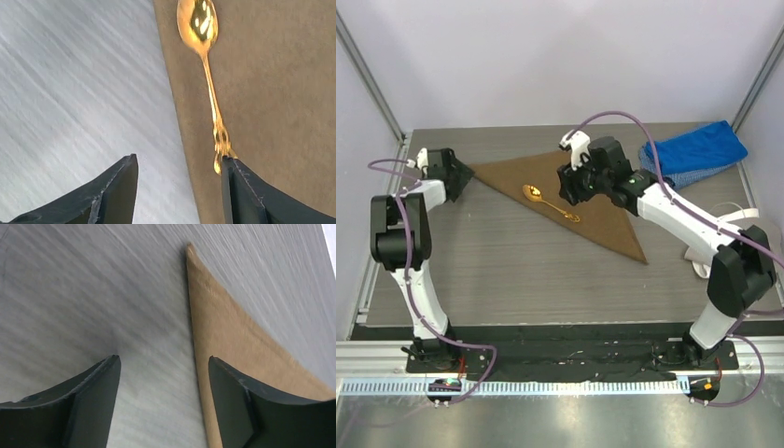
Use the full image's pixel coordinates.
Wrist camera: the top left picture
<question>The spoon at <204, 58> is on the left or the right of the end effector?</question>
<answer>In this image, the spoon at <204, 58> sits on the gripper's right.</answer>
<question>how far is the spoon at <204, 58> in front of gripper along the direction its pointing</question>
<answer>Along the tool axis, the spoon at <204, 58> sits beyond the tool tip by 19.1 centimeters.</answer>
